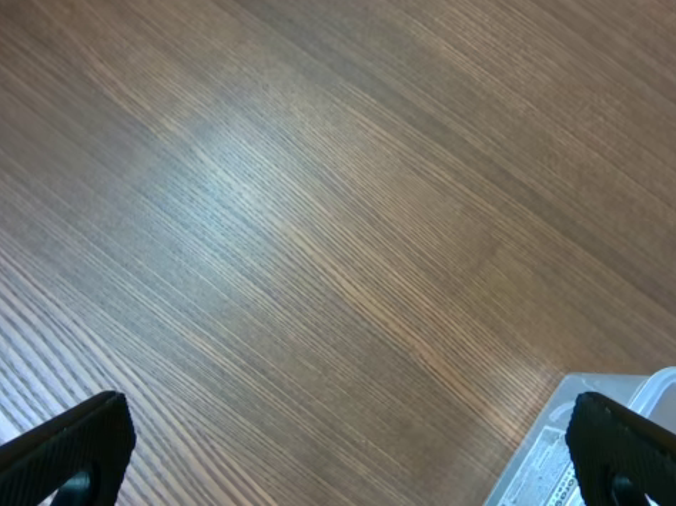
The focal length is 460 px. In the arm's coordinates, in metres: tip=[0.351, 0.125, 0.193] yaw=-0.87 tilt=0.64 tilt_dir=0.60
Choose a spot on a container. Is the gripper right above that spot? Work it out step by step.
Container: pixel (656, 391)
Where the gripper would land: (328, 361)
Error right in the picture ≈ 0.149 m
Error up in the picture ≈ -0.008 m
Picture right, in the arm's axes = (cos(yaw), sin(yaw)) = (cos(-0.87), sin(-0.87)) = (0.645, -0.764)
Picture up, in the arm's axes = (-sin(yaw), cos(yaw)) = (0.764, 0.645)
Move = error right · picture right + error up · picture up = 0.149 · (0.645, -0.764) + (-0.008) · (0.764, 0.645) = (0.090, -0.119) m
New position = tip + move = (0.351, 0.125) + (0.090, -0.119) = (0.441, 0.006) m
Distance to move = √(0.090² + (-0.119)²) = 0.149 m
Lined up (within 0.02 m)? 0.149 ≥ 0.02, so no
